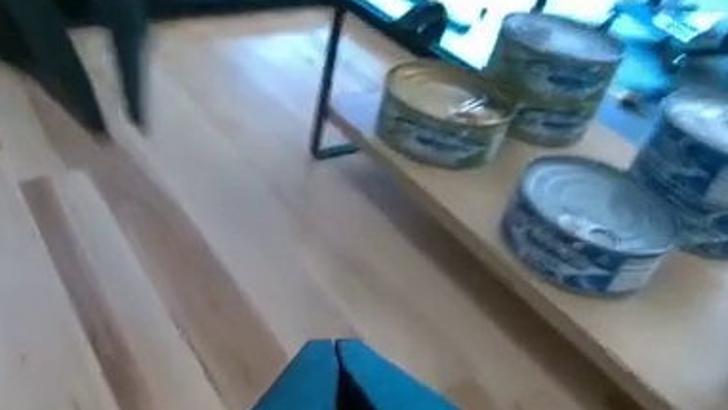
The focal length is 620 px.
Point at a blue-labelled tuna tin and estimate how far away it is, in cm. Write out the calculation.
Pixel: (589, 231)
Endpoints: (516, 191), (659, 263)
Span in pixels = sqrt((659 - 516)^2 + (263 - 191)^2) = 160 px
Actual span ≈ 7.6 cm
Distance from the camera = focal length * actual span / span in pixels = 620 * 7.6 / 160 = 29.4 cm
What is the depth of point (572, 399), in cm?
32.5
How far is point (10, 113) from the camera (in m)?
0.46
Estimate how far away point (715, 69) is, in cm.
307.7
